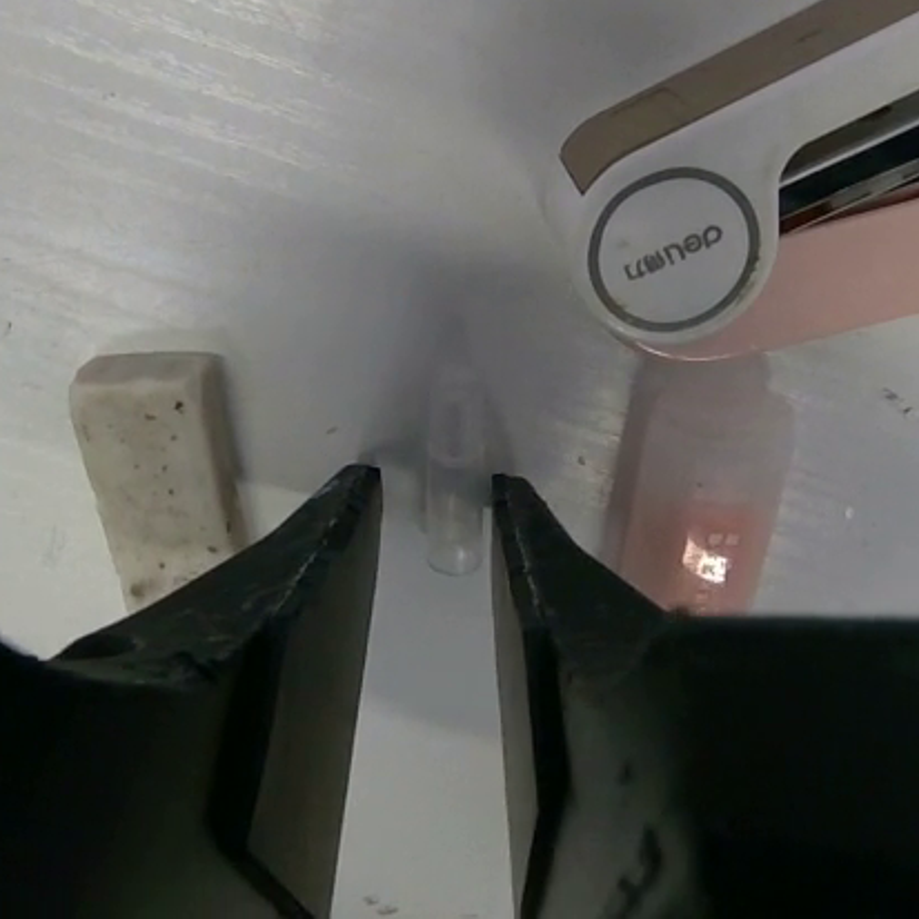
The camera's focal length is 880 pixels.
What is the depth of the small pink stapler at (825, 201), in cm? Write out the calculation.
Physical span ≈ 4.1 cm
Endpoints: (780, 24), (857, 325)
Apparent span = sqrt((857 - 780)^2 + (325 - 24)^2) = 311 px
Depth = focal length * physical span / apparent span = 880 * 4.1 / 311 = 11.6 cm
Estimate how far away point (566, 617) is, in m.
0.08
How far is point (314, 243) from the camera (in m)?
0.13
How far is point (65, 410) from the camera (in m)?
0.14
